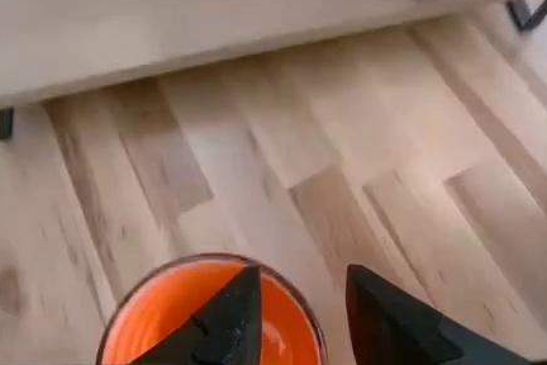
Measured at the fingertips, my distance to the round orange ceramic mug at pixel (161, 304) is 8.2 centimeters.
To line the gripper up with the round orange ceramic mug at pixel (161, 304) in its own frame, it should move 5.5 centimeters left and 3.8 centimeters down.
